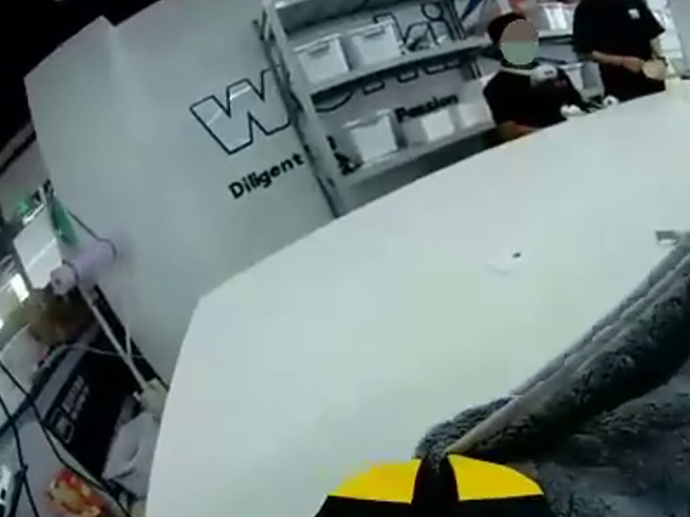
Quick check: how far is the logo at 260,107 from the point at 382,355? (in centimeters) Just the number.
239.4
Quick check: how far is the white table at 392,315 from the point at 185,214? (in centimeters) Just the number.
225.6
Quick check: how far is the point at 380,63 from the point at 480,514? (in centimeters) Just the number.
213.3
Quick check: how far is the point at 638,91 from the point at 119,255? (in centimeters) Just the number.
310.4
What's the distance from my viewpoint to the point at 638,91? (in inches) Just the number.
49.0
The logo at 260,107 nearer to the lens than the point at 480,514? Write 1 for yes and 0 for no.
0
